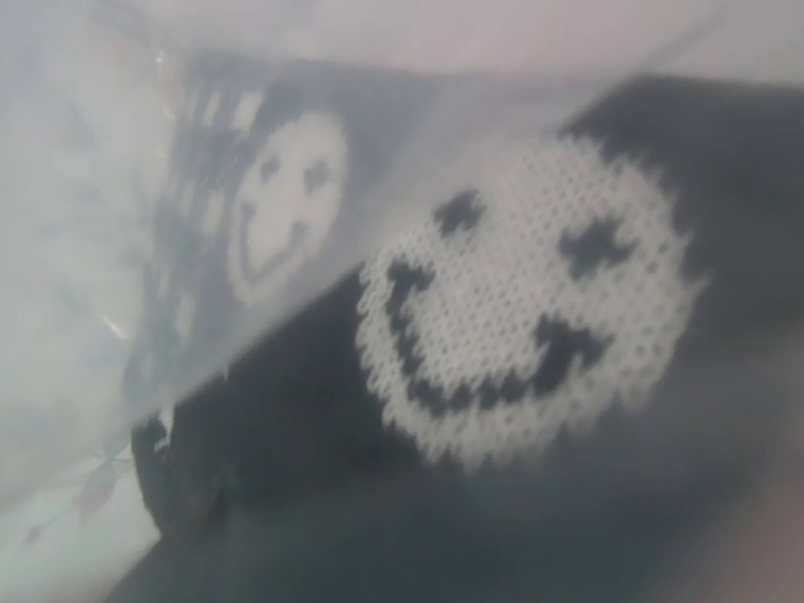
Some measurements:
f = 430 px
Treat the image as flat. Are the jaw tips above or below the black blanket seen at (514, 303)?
Below

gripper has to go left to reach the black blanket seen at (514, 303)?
Nope

